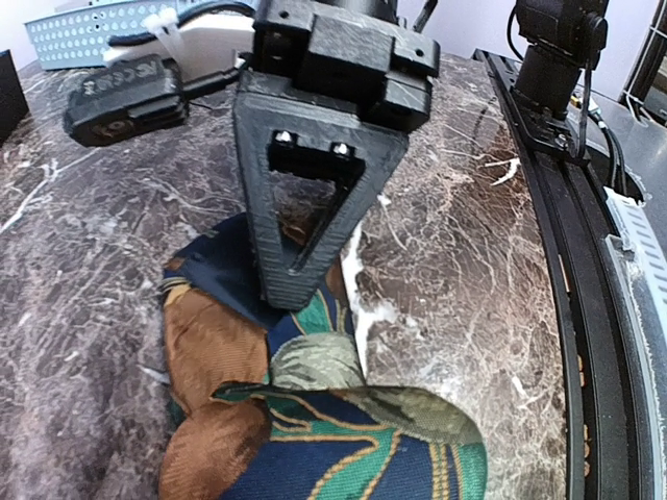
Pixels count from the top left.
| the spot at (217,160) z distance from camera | 217 mm. |
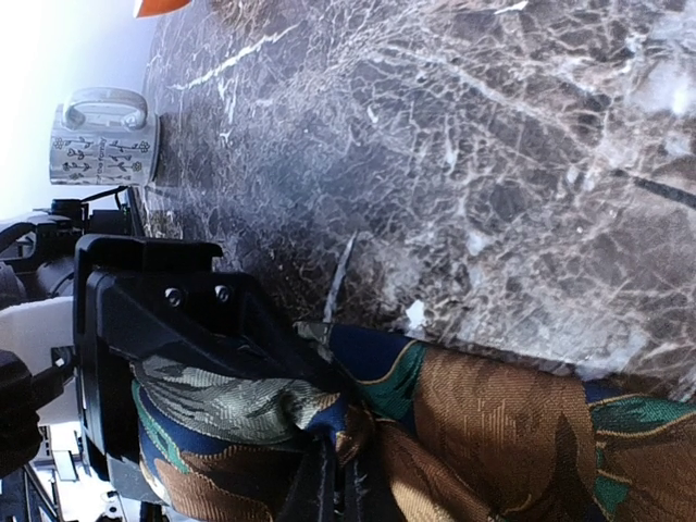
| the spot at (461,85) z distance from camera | 78 mm. |
